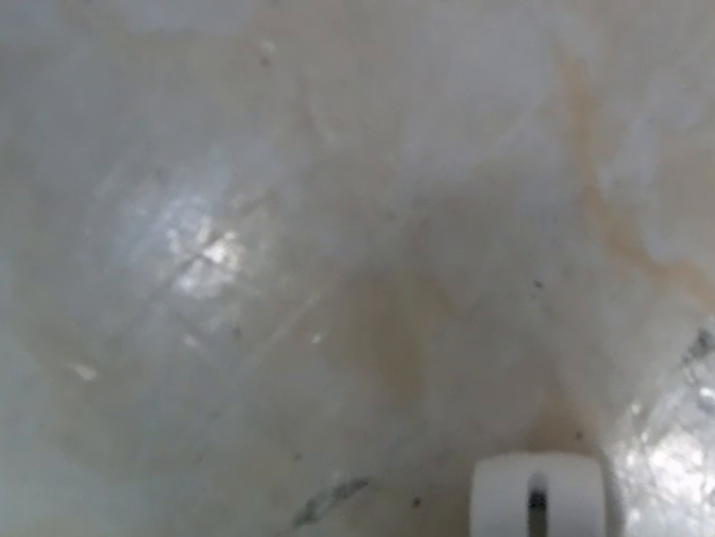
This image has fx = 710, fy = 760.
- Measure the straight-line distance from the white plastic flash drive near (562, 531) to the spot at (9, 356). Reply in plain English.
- The vector from the white plastic flash drive near (562, 531) to the spot at (9, 356) has a length of 6.5 cm.
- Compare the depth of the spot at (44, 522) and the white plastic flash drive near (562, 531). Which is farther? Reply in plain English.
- Of the spot at (44, 522) and the white plastic flash drive near (562, 531), the camera is farther from the spot at (44, 522).
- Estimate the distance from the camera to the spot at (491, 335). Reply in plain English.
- From where the picture was taken, the spot at (491, 335) is about 8.6 cm away.
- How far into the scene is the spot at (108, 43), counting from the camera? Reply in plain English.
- From the lens, the spot at (108, 43) is about 8.2 cm away.
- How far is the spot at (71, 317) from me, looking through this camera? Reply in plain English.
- The spot at (71, 317) appears at a camera distance of 9.3 cm.
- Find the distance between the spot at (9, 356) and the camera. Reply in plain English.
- In this image, the depth of the spot at (9, 356) is roughly 9.7 cm.
